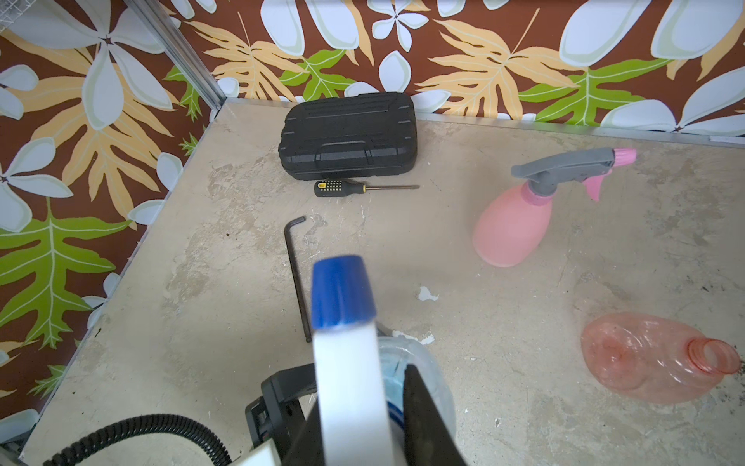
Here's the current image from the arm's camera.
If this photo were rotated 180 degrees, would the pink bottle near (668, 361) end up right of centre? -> no
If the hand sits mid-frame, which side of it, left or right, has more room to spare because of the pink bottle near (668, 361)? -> left
